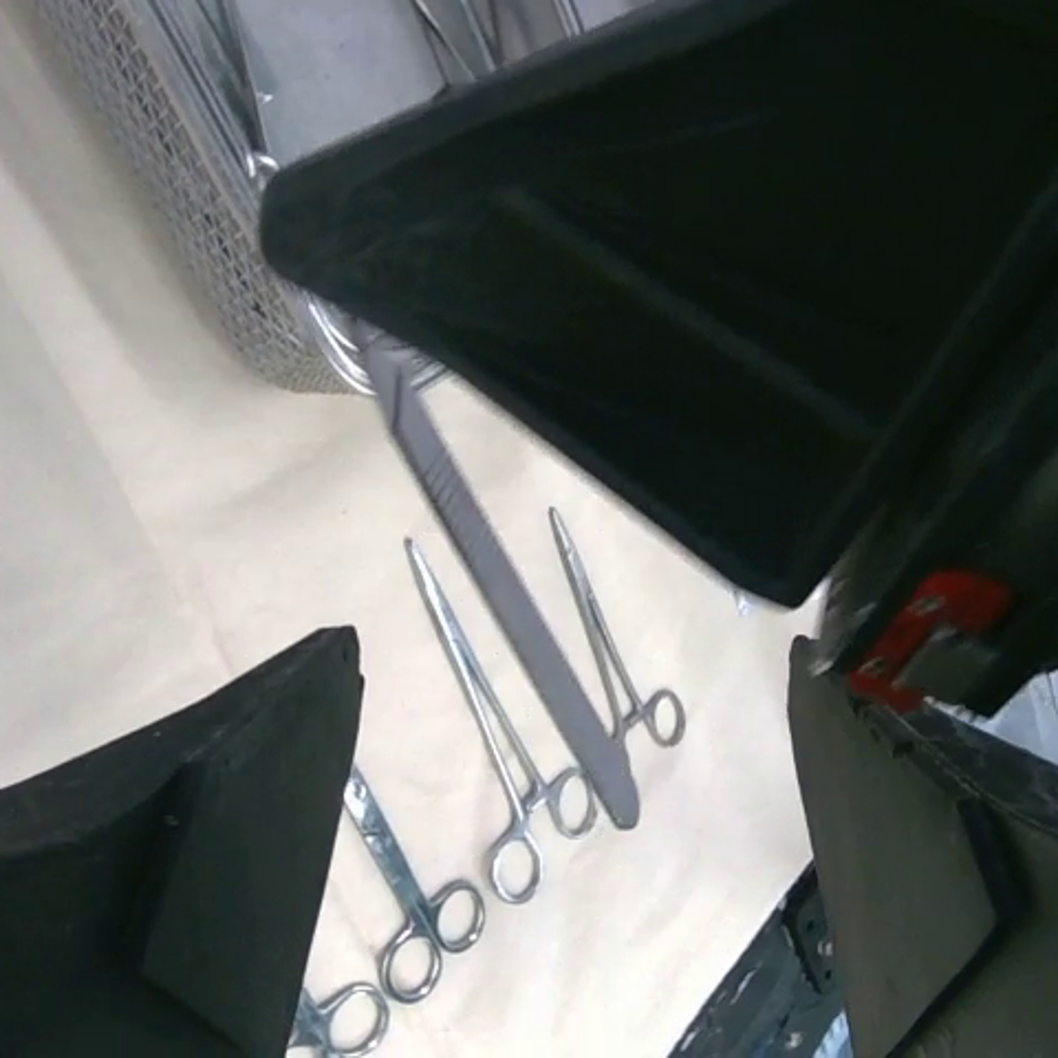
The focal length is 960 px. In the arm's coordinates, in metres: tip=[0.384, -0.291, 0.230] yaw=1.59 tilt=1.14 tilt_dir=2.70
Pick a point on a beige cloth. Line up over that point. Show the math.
Beige cloth: pixel (5, 519)
Where the gripper would land: (124, 629)
Offset right in the picture ≈ -0.035 m
Offset up in the picture ≈ 0.033 m
Picture right, in the arm's axes = (cos(yaw), sin(yaw)) = (cos(1.59), sin(1.59)) = (-0.019, 1.000)
Picture up, in the arm's axes = (-sin(yaw), cos(yaw)) = (-1.000, -0.019)
Move = offset right * picture right + offset up * picture up = -0.035 * (-0.019, 1.000) + 0.033 * (-1.000, -0.019) = (-0.032, -0.036) m
New position = tip + move = (0.384, -0.291) + (-0.032, -0.036) = (0.352, -0.327) m
Length of the move = sqrt((-0.032)^2 + (-0.036)^2) = 0.048 m
Lined up before the move (within 0.02 m)? 0.048 >= 0.02, so no
